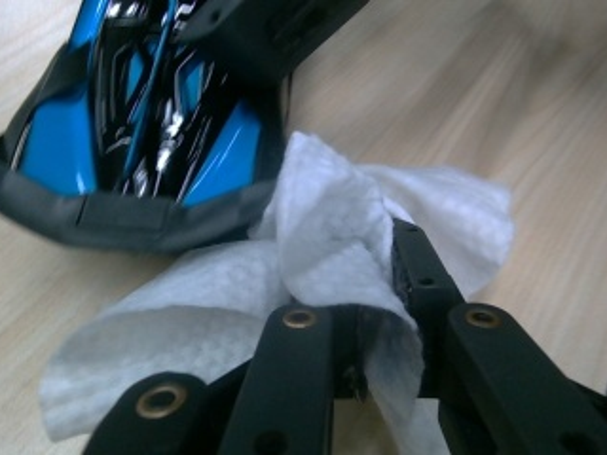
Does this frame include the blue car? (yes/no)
No
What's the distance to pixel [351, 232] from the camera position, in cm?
I'd estimate 8.6 centimetres.
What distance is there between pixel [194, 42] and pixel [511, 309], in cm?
Best guess: 11.0 centimetres.
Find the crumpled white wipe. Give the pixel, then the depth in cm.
[334, 236], 8.5 centimetres
